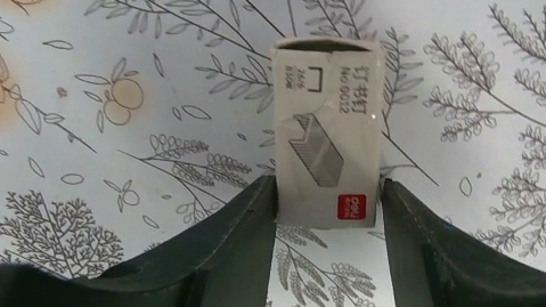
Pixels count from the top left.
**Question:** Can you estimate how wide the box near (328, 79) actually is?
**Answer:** Around 3.0 centimeters, I'd say.

